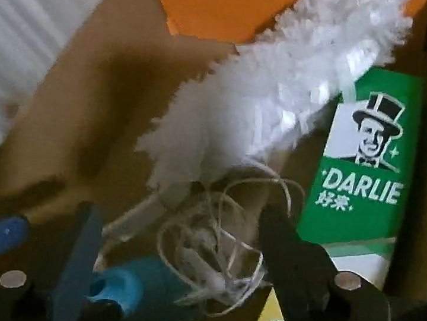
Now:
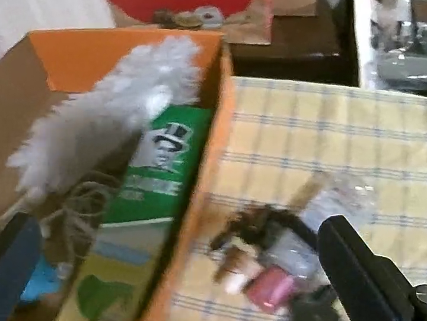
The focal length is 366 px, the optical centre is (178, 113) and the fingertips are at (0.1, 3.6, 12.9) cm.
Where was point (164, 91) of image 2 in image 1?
[369, 48]
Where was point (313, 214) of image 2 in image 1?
out of view
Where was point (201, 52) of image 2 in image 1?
out of view
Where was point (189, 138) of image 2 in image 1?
[401, 118]
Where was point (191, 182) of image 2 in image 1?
[416, 184]
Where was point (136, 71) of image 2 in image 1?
[337, 17]
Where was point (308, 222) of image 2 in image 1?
out of view
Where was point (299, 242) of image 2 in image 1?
out of view
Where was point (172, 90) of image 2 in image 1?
[378, 47]
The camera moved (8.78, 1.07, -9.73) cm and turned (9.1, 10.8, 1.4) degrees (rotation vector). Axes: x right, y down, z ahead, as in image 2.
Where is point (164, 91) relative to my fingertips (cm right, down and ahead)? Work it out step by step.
In image 1: (369, 48)
Lens distortion: too large to triangulate
Estimated depth ≈ 31.6 cm
Right of the camera = (x - centre x) × depth / focal length = (164 - 178) × 31.6 / 366 = -1.2 cm
Down from the camera = (y - centre y) × depth / focal length = (91 - 113) × 31.6 / 366 = -1.9 cm
Offset = (right, down, depth) - fingertips = (-1.2, -1.9, 31.6) - (0.1, 3.6, 12.9) = (-1.3, -5.5, 18.7) cm
Between the fingers? no
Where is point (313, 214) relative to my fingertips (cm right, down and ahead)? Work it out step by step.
In image 1: out of view, so can't triangulate
Estimated depth ≈ 26.3 cm
Right of the camera ≈ 10.5 cm
Down from the camera ≈ 7.8 cm
Offset = (right, down, depth) - fingertips = (10.5, 7.8, 26.3) - (0.1, 3.6, 12.9) = (10.4, 4.2, 13.4) cm
Between the fingers? no
